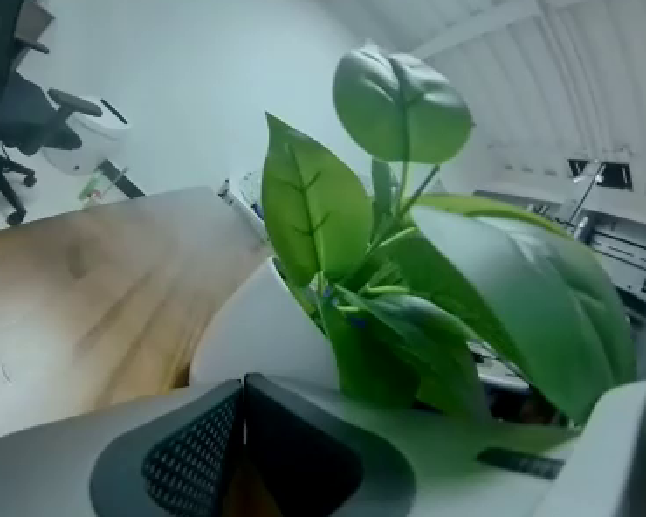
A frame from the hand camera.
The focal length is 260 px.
point (158, 30) compared to point (173, 255), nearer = Point (173, 255).
point (301, 77) distance from lens = 71.7 inches.
point (109, 217) depth (from camera) = 6.4 inches.
point (203, 226) camera depth = 14.9 inches.
d(point (173, 255), point (70, 135)) = 41.2 inches.
more remote of point (49, 152) and point (70, 135) = Point (49, 152).
